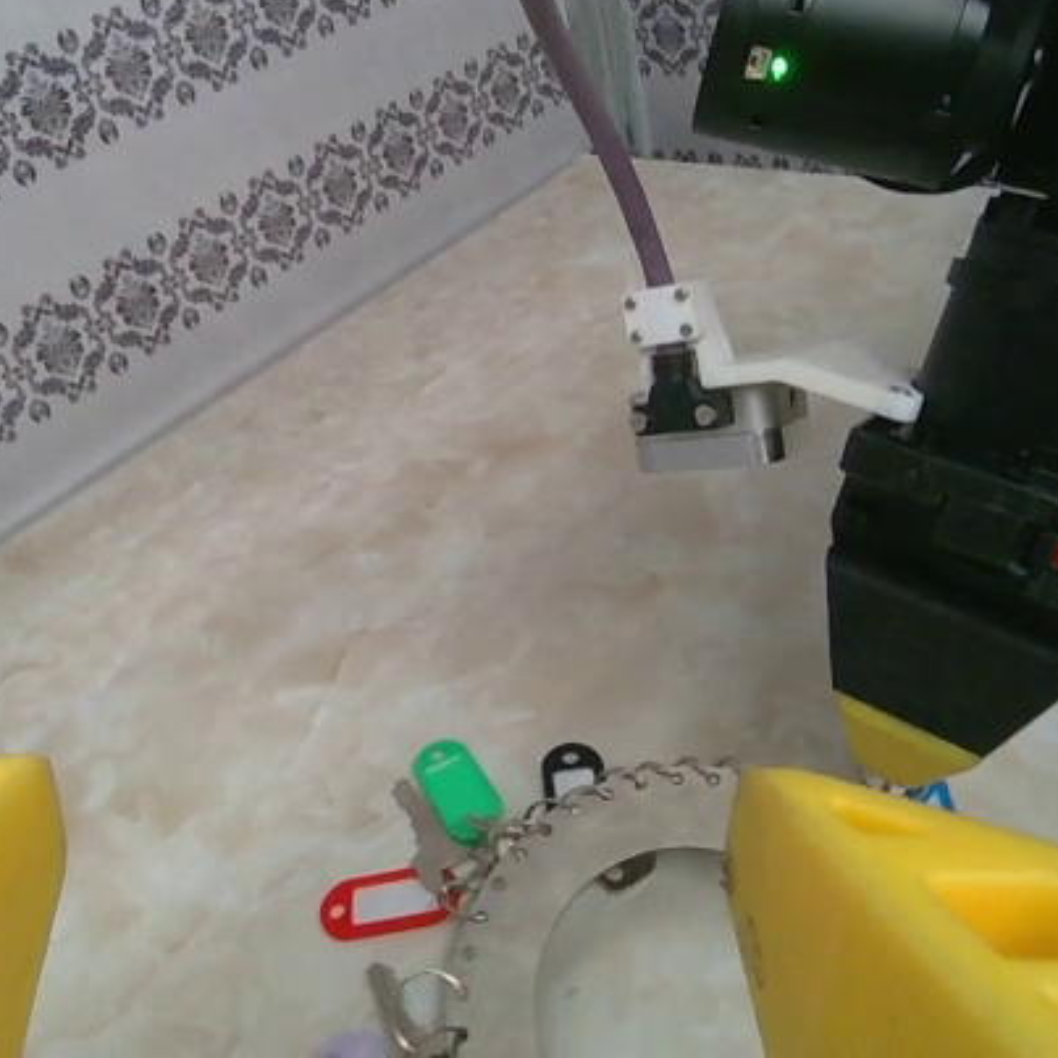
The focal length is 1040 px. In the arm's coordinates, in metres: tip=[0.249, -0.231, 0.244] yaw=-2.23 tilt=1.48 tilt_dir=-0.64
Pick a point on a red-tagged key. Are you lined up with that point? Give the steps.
Red-tagged key: at (366, 907)
Spot straight below the gripper: below the picture
Gap right in the picture ≈ -0.071 m
Gap up in the picture ≈ 0.154 m
Picture right, in the arm's axes = (cos(yaw), sin(yaw)) = (cos(-2.23), sin(-2.23)) = (-0.612, -0.790)
Picture up, in the arm's axes = (-sin(yaw), cos(yaw)) = (0.790, -0.612)
Move = gap right * picture right + gap up * picture up = -0.071 * (-0.612, -0.790) + 0.154 * (0.790, -0.612) = (0.165, -0.038) m
Goal = tip + move = (0.249, -0.231) + (0.165, -0.038) = (0.414, -0.269) m
Distance to move = sqrt(0.165^2 + (-0.038)^2) = 0.169 m
Lined up (within 0.02 m)? 0.169 >= 0.02, so no
